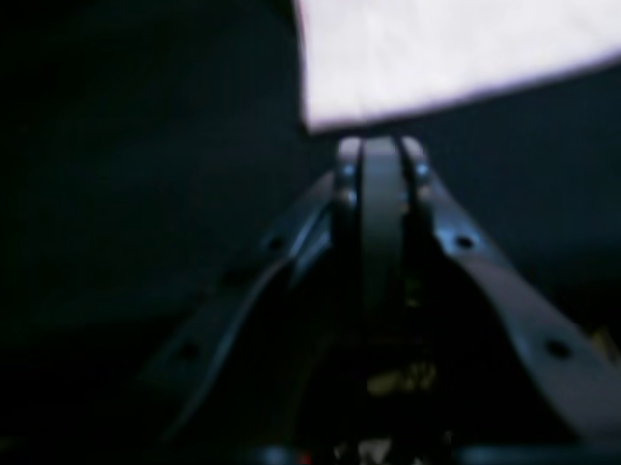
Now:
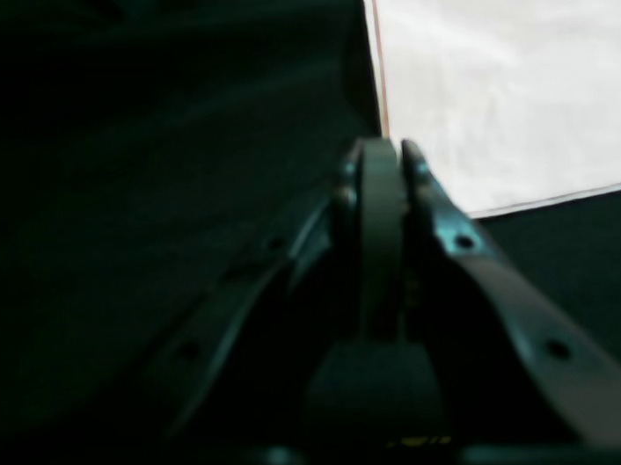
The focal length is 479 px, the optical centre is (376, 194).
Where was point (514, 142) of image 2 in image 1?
[430, 37]
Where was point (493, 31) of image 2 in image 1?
out of view
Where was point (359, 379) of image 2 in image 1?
hidden
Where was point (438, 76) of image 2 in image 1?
out of view
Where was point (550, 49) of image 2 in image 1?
out of view
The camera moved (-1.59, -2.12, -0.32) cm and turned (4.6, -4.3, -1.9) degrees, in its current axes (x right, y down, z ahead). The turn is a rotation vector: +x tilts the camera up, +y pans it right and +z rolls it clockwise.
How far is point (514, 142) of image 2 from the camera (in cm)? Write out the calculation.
Same point in image 1: (430, 37)
Lens distortion: small
Without the rotation = (430, 37) rotated by (-4.6, 4.3, 1.9) degrees = (470, 79)
Disparity in y = 79 - 142 = -63 px
Pixels from centre = 79 - 194 = -115 px
Depth = (focal length * move down - pixels from centre * move ahead) / disparity = (479 * (-2.12) - (-115) * (-0.32)) / (-63) = (-1015.48 - 36.8) / (-63) = -1052.28 / (-63) = 16.7 cm
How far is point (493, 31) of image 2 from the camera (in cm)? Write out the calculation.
Same point in image 1: out of view, so can't triangulate
Estimated depth ~ 18.7 cm
